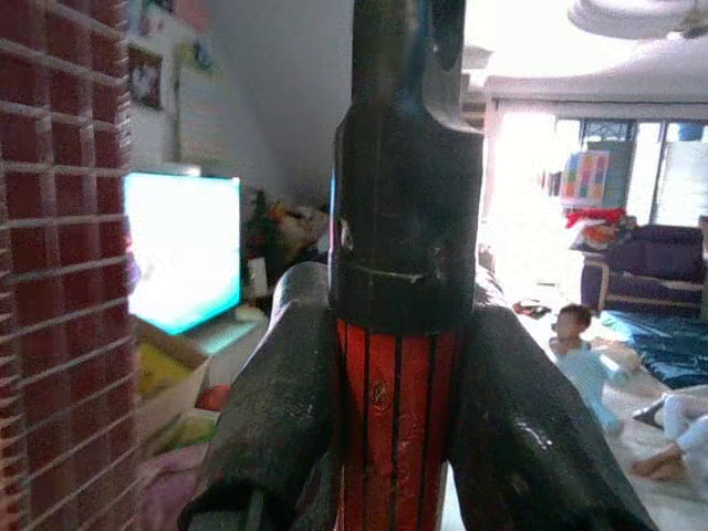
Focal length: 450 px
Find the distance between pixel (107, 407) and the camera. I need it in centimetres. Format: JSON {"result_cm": 51.7}
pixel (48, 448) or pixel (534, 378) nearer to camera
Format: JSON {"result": "pixel (534, 378)"}
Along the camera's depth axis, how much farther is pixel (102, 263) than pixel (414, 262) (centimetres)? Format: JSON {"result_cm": 42.1}
